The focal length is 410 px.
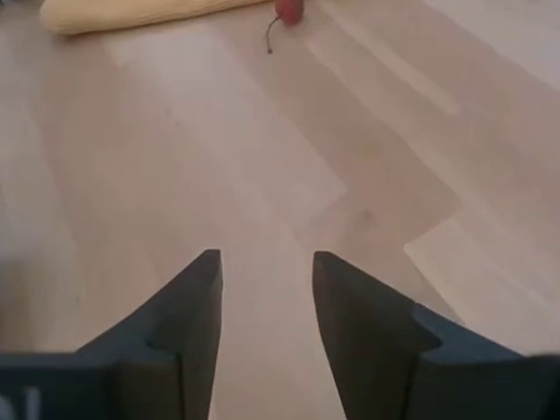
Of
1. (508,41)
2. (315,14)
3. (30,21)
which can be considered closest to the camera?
(508,41)

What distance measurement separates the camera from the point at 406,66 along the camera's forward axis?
12.23 inches

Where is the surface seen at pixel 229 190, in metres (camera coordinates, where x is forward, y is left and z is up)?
(0.290, 0.037, 0.014)

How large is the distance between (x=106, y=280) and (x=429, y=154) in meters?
0.23

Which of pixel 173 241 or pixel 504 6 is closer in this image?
pixel 173 241

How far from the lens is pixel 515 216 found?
24.7 centimetres

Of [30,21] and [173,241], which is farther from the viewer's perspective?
[30,21]

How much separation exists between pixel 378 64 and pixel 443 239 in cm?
14.7

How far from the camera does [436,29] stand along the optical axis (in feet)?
1.06

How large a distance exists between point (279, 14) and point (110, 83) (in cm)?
16.8

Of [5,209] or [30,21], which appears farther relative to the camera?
[30,21]

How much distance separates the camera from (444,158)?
27.2 centimetres

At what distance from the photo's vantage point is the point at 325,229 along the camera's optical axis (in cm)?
26.4

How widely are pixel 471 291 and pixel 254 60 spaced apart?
240 mm

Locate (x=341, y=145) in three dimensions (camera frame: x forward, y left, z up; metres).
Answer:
(0.290, -0.042, 0.045)

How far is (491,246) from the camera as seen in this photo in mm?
242

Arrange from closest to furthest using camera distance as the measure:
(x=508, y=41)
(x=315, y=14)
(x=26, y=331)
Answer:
(x=26, y=331) < (x=508, y=41) < (x=315, y=14)

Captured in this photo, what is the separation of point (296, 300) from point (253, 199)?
0.255ft

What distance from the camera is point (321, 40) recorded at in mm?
339

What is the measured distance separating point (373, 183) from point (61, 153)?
264 mm

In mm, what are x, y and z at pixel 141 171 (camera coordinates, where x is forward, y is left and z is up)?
(313, 110, 30)

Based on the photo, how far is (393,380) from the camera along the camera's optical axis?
6.9 centimetres

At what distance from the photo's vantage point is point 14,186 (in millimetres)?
332
